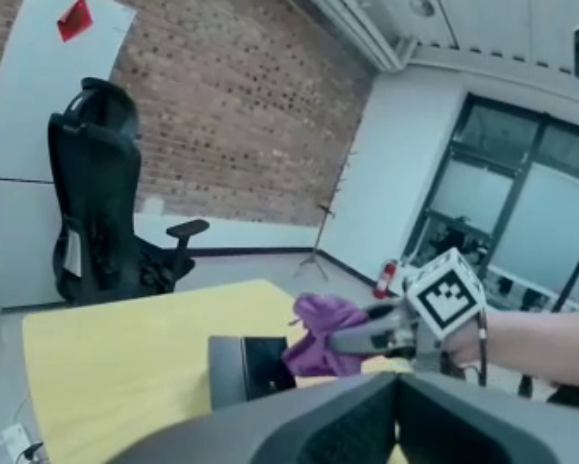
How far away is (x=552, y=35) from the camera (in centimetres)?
104.5

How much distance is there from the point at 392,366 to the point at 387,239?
2.296 m

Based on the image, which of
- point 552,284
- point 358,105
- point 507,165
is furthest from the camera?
point 358,105

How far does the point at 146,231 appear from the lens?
2.074 meters

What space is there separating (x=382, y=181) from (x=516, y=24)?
1.999 m

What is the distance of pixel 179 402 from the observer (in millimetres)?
345

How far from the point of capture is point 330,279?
8.819 feet

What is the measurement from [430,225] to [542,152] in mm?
1470

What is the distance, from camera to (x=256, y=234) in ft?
8.953

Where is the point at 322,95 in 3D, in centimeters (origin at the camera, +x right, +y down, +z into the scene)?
(25.8, -138.2, 252.1)

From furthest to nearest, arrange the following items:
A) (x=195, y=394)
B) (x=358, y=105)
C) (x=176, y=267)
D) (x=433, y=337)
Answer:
(x=358, y=105) → (x=176, y=267) → (x=195, y=394) → (x=433, y=337)

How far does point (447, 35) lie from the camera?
1.935 meters

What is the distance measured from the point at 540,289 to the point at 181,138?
3410 millimetres

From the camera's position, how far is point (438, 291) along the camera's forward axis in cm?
23.1

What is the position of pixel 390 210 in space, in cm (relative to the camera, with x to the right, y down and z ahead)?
(106.3, -24.5, 264.5)

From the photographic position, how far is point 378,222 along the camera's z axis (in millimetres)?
2739

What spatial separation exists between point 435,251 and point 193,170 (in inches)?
96.39

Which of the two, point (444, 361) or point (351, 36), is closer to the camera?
point (444, 361)

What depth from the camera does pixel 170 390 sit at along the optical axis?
0.361 m

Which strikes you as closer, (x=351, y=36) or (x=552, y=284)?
(x=552, y=284)

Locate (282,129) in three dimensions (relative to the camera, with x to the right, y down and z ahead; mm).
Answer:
(-96, -943, 2436)

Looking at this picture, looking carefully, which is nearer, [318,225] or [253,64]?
[253,64]

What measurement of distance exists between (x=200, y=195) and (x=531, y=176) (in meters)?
3.100
